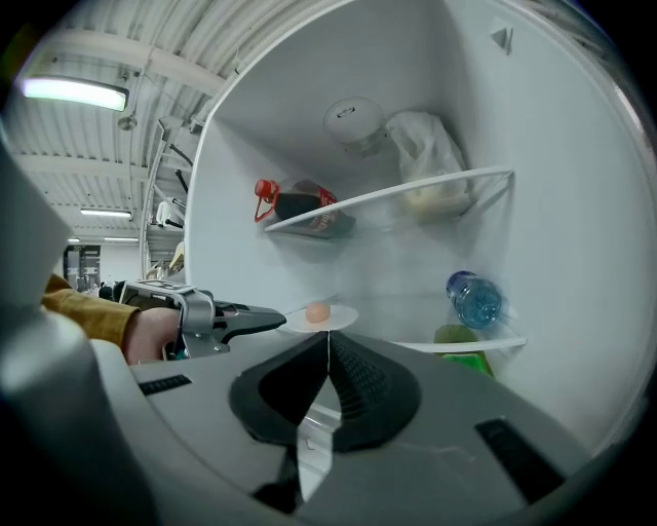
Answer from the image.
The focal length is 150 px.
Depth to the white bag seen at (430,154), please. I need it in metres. 0.221 m.
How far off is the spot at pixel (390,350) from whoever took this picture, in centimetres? 7.6 cm.
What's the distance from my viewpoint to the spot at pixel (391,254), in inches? 17.5 in.
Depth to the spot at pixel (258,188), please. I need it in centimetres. 23.2 cm.
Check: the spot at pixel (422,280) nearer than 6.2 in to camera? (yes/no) No.
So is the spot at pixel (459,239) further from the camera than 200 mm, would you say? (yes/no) Yes.
